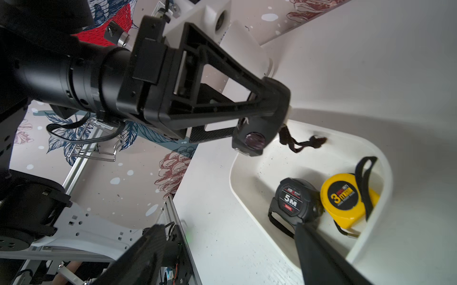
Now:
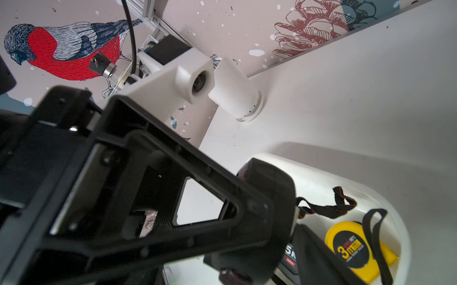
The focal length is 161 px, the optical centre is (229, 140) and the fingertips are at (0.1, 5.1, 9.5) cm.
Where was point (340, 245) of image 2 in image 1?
[333, 193]
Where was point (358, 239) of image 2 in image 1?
[350, 187]
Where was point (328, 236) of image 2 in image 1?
[324, 187]
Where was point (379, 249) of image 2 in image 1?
[368, 193]
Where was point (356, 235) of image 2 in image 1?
[349, 184]
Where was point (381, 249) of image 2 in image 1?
[369, 193]
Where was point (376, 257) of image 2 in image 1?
[364, 200]
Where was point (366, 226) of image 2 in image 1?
[358, 174]
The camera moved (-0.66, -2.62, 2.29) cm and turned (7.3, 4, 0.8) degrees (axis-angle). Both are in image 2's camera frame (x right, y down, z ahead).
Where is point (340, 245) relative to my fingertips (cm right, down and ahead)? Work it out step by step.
Same point in image 1: (333, 193)
Lens distortion: small
Corrected for the turn = (333, 193) rotated by (-7.3, -4, -0.8) degrees = (323, 213)
Shift in y = 213 - 245 = -32 px
Pixels from centre = 213 - 140 = 73 px
Depth = (focal length × move down - pixels from centre × move ahead) / shift = (161 × (-2.62) - 73 × 2.29) / (-32) = (-421.82 - 167.17) / (-32) = -588.99 / (-32) = 18.4 cm
Right of the camera ≈ 12.7 cm
Down from the camera ≈ 11.3 cm
From the fingertips = (right, down, depth) - fingertips = (12.7, 11.3, 18.4) - (0.1, 5.1, 9.5) = (12.6, 6.2, 8.9) cm
Would the fingertips close on that exact spot? no
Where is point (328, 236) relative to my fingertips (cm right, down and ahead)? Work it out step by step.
Same point in image 1: (324, 187)
Lens distortion: small
Corrected for the turn = (324, 187) rotated by (-7.3, -4, -0.8) degrees = (314, 207)
Shift in y = 207 - 236 = -29 px
Pixels from centre = 207 - 140 = 67 px
Depth = (focal length × move down - pixels from centre × move ahead) / shift = (161 × (-2.62) - 67 × 2.29) / (-29) = (-421.82 - 153.43) / (-29) = -575.25 / (-29) = 19.8 cm
Right of the camera ≈ 12.3 cm
Down from the camera ≈ 11.1 cm
From the fingertips = (right, down, depth) - fingertips = (12.3, 11.1, 19.8) - (0.1, 5.1, 9.5) = (12.2, 6.0, 10.3) cm
Would the fingertips close on that exact spot? no
